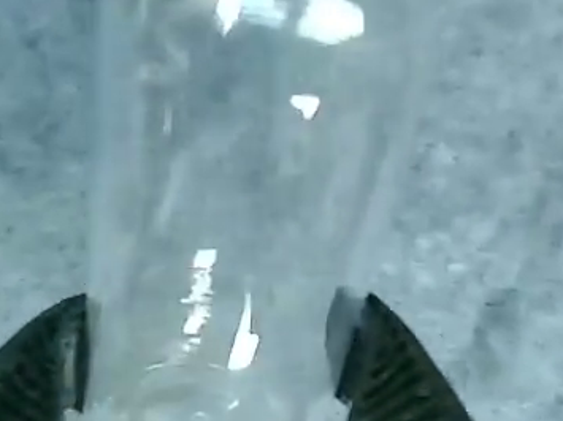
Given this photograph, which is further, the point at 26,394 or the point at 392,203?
the point at 392,203

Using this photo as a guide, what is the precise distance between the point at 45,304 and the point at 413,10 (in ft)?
0.313

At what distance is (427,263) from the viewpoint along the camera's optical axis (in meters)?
0.157

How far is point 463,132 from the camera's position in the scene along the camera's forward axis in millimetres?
146

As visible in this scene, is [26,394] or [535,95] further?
[535,95]

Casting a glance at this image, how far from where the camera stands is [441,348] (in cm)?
16.7

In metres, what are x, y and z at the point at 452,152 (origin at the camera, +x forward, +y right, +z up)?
(0.148, 0.035, 0.012)

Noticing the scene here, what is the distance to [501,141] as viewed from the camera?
148mm

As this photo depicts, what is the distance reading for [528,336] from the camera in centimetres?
16.8

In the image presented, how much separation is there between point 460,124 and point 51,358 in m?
0.090

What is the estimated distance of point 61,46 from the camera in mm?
129

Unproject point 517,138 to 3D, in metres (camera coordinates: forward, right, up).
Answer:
(0.148, 0.047, 0.015)

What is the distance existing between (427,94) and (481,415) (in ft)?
0.266

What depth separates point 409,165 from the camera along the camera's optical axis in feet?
0.484

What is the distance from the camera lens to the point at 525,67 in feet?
0.466

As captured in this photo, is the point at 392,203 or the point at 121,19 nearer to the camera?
the point at 121,19
